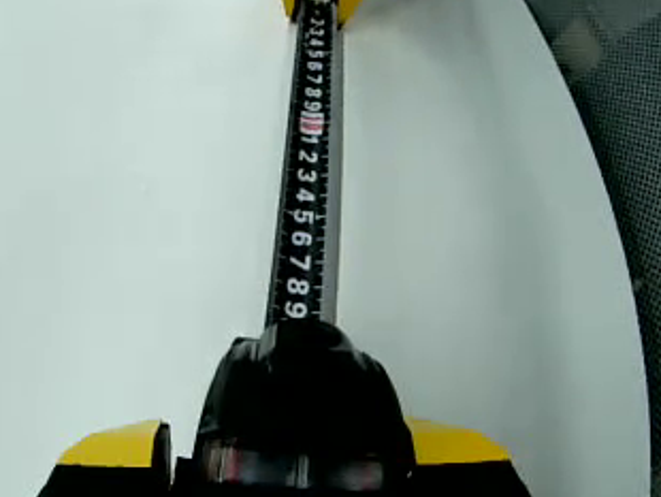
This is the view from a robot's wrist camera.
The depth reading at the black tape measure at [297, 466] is 76 millimetres.
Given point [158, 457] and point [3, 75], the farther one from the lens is point [3, 75].
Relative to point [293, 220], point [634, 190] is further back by 54 millimetres.
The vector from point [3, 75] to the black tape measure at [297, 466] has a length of 285 millimetres.
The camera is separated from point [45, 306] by 163 millimetres.
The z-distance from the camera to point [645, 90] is 240 millimetres.
